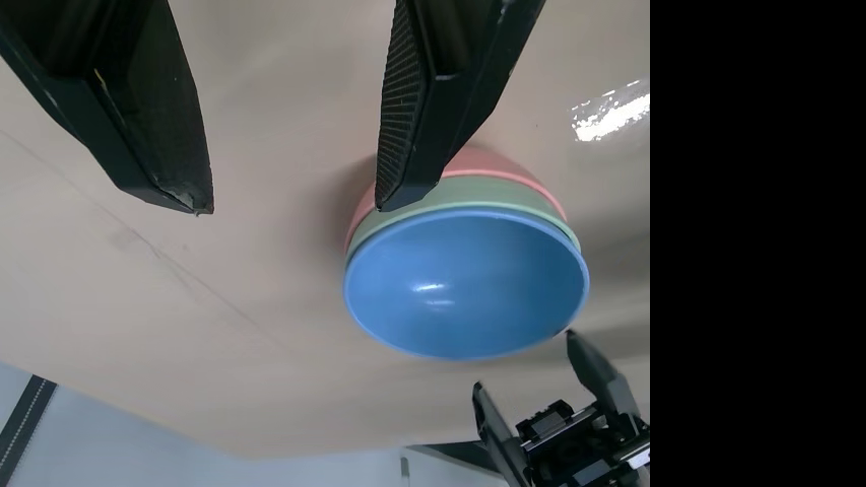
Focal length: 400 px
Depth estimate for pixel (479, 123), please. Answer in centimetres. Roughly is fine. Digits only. 7
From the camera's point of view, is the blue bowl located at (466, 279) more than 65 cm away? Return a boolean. False
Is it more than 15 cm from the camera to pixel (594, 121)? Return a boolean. True
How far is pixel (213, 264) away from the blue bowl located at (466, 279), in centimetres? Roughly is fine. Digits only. 22
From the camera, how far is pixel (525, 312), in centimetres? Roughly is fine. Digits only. 27
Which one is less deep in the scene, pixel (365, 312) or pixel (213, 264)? pixel (365, 312)
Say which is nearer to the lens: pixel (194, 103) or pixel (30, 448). pixel (194, 103)
